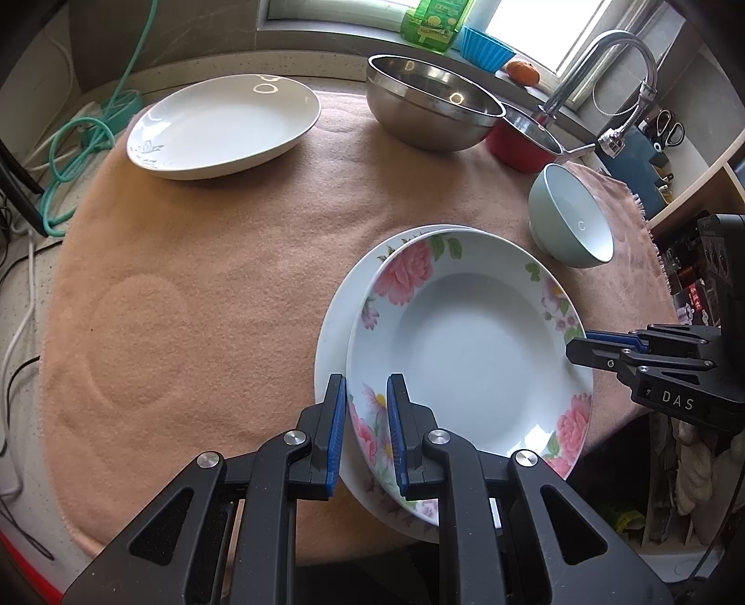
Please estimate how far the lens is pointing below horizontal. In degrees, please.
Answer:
63
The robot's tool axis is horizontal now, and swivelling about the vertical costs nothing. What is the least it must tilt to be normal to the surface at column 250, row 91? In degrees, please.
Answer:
47
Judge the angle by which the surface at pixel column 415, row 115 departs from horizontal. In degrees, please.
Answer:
78
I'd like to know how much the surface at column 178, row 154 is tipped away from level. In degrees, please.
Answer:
7
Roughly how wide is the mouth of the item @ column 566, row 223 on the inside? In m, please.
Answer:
0.103
